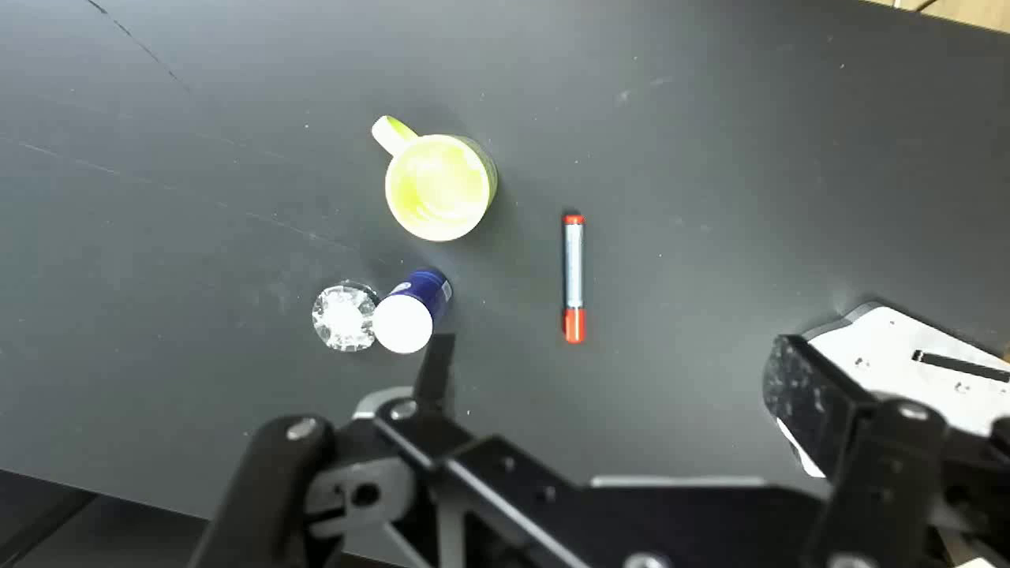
1. Tell me how wide the blue can at (412, 308) is. In mm, please.
47
